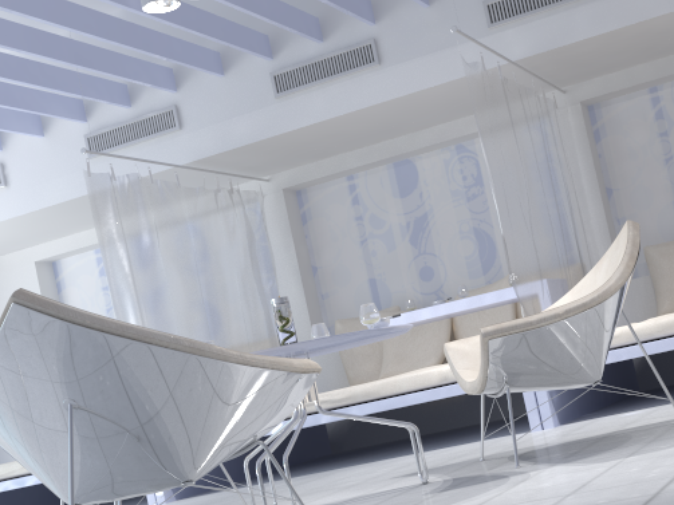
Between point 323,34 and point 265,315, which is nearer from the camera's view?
point 323,34

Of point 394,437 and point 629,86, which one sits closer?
point 629,86

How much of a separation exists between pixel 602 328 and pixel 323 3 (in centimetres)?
389

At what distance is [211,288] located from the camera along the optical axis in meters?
7.53

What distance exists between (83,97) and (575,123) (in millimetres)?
3040

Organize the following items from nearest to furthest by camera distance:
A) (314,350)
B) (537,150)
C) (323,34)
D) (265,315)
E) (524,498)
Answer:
1. (524,498)
2. (314,350)
3. (537,150)
4. (323,34)
5. (265,315)

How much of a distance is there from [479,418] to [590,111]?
214 cm

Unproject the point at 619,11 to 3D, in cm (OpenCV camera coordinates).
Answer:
(154, -131, 643)

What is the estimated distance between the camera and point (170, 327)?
274 inches

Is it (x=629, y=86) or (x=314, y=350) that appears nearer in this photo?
(x=314, y=350)

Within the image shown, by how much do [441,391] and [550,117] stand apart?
2134 mm

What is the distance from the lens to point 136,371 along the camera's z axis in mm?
2936

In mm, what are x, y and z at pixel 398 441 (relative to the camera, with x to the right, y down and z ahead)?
(406, 1248, 7800)

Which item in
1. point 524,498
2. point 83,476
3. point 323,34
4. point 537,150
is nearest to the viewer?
point 524,498

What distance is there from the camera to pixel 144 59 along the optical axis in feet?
25.5

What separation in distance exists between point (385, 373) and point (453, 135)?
1636mm

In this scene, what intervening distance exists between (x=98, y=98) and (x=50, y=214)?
3.94ft

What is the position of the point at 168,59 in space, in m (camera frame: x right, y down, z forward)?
(-0.95, -1.10, 6.99)

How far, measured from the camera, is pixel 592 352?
3.91m

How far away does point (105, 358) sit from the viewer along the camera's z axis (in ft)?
9.59

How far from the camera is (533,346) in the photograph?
380 cm

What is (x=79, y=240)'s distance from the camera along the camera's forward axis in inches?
362

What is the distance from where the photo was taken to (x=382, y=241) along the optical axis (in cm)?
833
